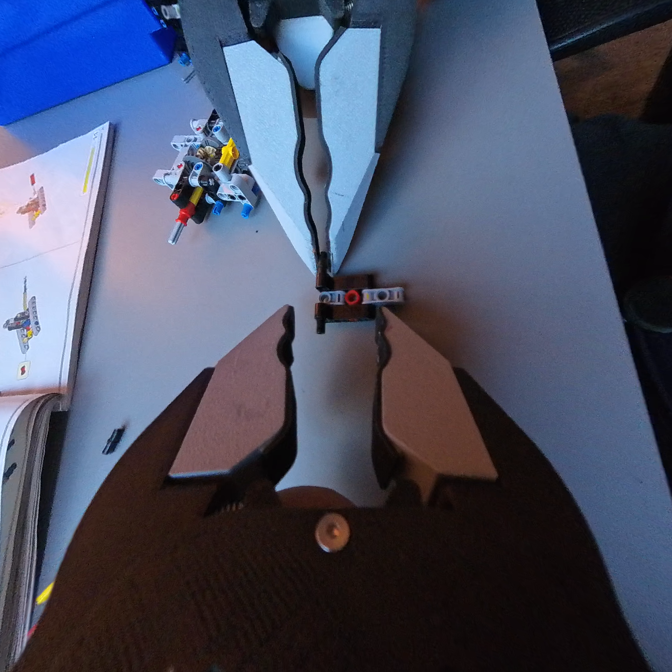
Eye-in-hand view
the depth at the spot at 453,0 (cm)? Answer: 19.4 centimeters
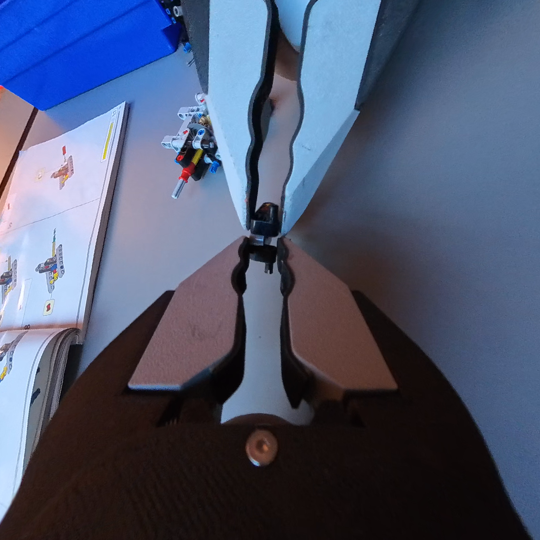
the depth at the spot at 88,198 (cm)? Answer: 26.5 centimeters
